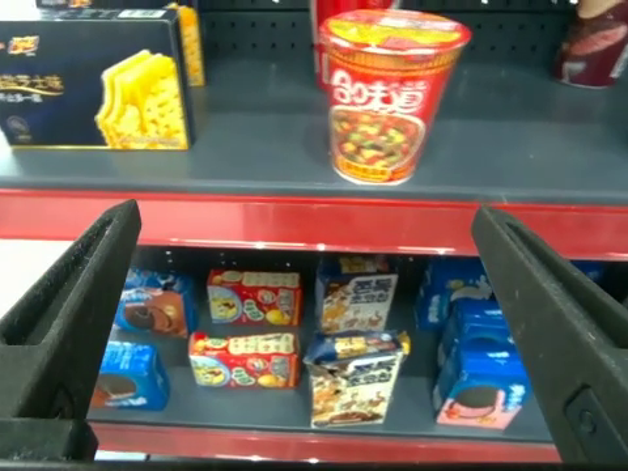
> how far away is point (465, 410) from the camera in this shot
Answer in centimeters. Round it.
55 centimeters
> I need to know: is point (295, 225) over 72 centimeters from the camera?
no
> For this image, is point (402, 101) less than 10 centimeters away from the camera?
no
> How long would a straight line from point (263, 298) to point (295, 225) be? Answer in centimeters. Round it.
35 centimeters
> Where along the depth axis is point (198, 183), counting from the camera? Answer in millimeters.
295 millimeters
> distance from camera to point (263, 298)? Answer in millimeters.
632 millimeters
